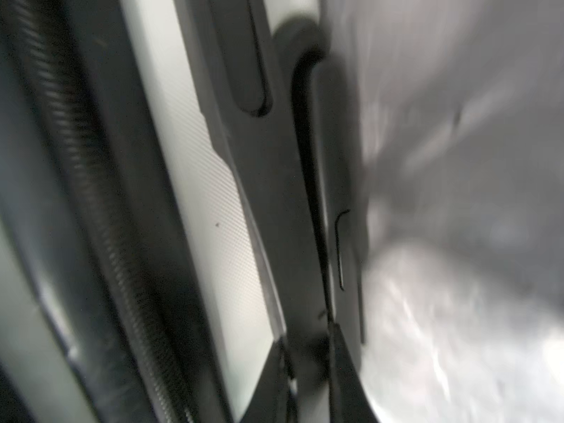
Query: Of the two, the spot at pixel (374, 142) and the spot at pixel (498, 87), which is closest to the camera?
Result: The spot at pixel (498, 87)
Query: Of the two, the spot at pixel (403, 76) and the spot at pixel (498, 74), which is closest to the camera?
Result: The spot at pixel (498, 74)
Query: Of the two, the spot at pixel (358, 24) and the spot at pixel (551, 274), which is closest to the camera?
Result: The spot at pixel (551, 274)
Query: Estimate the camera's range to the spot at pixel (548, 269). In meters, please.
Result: Around 0.064 metres
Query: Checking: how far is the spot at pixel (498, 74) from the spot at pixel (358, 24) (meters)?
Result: Around 0.062 metres
